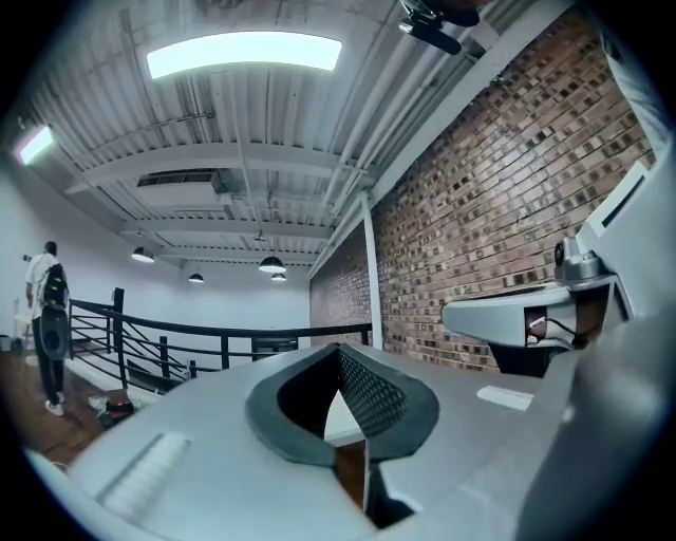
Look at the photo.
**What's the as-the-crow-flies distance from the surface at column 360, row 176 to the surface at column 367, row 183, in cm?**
27.8 centimeters

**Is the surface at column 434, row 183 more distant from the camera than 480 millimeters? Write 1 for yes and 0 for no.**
1

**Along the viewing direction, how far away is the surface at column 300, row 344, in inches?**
249.1 inches

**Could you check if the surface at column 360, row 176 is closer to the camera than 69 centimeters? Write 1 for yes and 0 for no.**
0

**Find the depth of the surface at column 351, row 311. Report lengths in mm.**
2501 millimeters

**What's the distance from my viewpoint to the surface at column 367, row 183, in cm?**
192.5 centimeters

